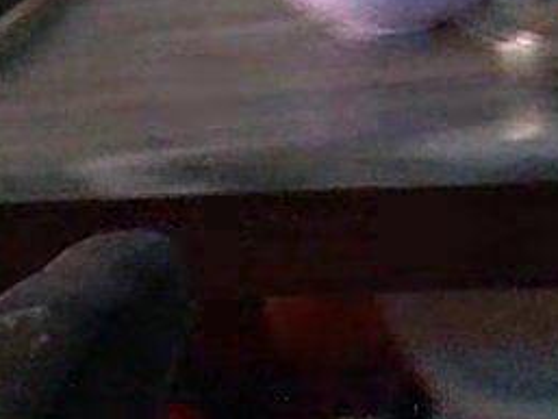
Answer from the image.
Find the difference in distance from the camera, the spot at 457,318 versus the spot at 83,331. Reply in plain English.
Seen from the camera, the spot at 457,318 lies further off than the spot at 83,331 by about 81.8 centimeters.
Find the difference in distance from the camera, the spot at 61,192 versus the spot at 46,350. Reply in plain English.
Seen from the camera, the spot at 61,192 lies further off than the spot at 46,350 by about 32.6 centimeters.
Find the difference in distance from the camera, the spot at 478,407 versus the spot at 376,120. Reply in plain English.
Seen from the camera, the spot at 478,407 lies further off than the spot at 376,120 by about 40.7 centimeters.
